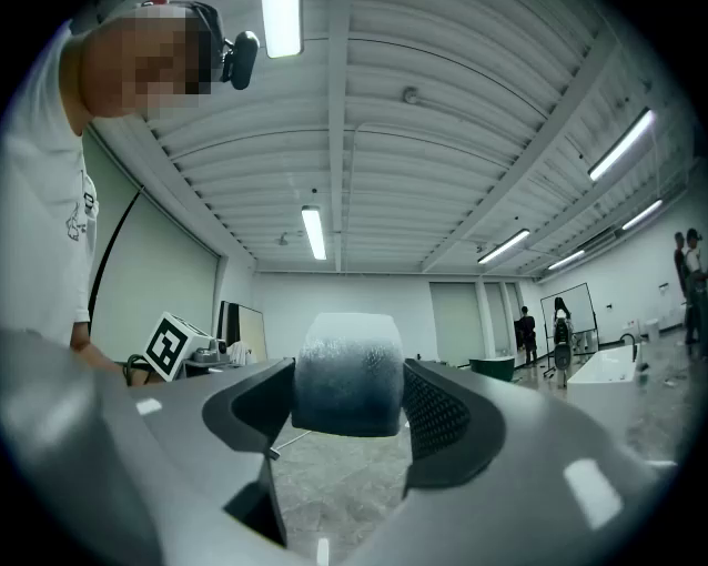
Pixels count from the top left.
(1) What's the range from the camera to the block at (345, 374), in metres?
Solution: 0.070
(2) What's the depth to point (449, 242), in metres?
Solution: 2.702
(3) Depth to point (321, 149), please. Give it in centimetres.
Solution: 132.0
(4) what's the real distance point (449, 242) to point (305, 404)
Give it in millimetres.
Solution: 3244
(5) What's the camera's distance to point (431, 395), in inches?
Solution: 2.6
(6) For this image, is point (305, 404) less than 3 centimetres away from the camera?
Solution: no
